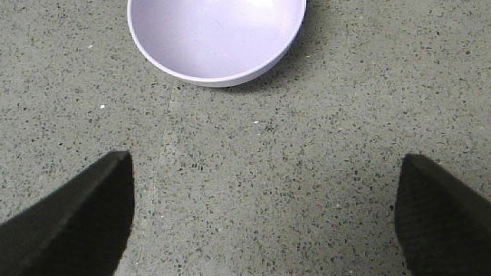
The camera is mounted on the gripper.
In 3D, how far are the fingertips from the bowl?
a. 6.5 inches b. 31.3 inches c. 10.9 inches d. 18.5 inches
c
